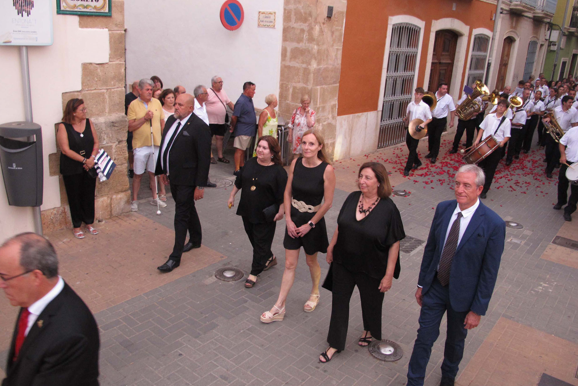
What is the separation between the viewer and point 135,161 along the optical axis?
739 cm

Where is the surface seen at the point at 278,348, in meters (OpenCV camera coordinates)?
(-0.09, 1.37, 4.49)

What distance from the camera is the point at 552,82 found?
20928mm

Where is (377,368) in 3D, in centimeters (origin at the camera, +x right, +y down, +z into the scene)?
(75, 148, 431)

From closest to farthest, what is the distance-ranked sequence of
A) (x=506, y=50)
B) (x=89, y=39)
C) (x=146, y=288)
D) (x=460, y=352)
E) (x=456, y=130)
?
(x=460, y=352)
(x=146, y=288)
(x=89, y=39)
(x=456, y=130)
(x=506, y=50)

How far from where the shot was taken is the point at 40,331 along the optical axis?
7.31 feet

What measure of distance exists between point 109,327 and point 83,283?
0.95 meters

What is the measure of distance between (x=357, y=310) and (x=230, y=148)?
7.13 m

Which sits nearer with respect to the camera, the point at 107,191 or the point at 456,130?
the point at 107,191

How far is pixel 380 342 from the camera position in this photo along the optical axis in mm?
4662

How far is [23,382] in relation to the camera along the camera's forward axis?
7.25 feet

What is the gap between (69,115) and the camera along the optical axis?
6.05 m

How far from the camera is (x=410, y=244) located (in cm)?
707

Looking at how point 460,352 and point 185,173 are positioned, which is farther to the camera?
point 185,173

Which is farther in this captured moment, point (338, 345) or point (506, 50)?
point (506, 50)

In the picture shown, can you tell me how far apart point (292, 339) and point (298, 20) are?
274 inches

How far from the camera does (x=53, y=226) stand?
21.2 feet

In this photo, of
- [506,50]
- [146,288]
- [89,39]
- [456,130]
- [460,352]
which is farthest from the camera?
[506,50]

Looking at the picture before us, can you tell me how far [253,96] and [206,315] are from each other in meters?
5.76

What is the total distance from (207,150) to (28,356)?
3.66m

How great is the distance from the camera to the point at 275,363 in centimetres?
427

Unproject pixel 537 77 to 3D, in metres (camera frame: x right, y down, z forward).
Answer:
(11.82, -5.50, 24.26)

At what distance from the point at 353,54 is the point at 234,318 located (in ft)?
25.2
